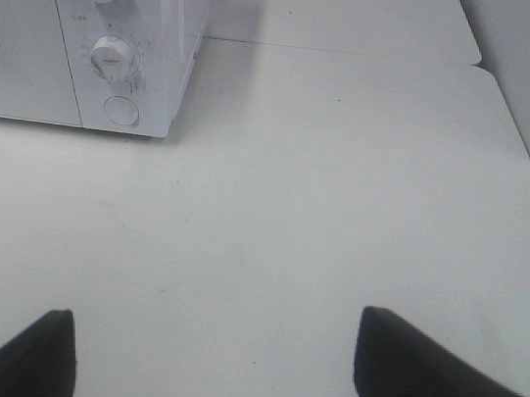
What's the distance from my viewpoint to the round button at (121, 110)? A rough figure will do.
Answer:
501 mm.
From the wrist camera, does the microwave at (91, 64) show up left or right of the gripper?
Answer:
Left.
left/right distance from the fingertips to the round button at (121, 110)
A rough figure will do.
Answer:
Left by 88 mm.
